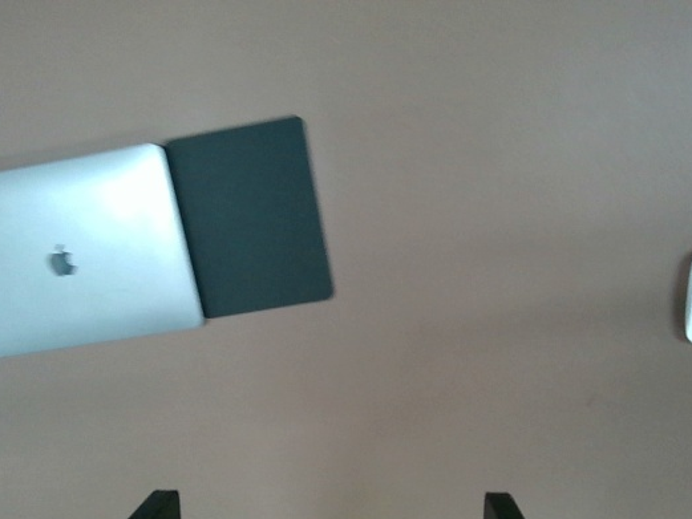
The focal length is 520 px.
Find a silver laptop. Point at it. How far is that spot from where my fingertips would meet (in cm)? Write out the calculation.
Where the fingertips would meet: pixel (331, 518), depth ≈ 16.4 cm
Silver laptop: pixel (60, 252), depth ≈ 59.7 cm
Forward = object depth - fingertip depth = 59.7 - 16.4 = 43.3 cm
Right of the fingertips ≈ -34.4 cm
Down from the fingertips ≈ -14.6 cm
Total distance = sqrt(forward^2 + right^2 + down^2) = sqrt(43.3^2 + (-34.4)^2 + (-14.6)^2) = 57.2 cm
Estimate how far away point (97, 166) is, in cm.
57.1
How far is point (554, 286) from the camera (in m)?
0.600
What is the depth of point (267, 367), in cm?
63.3
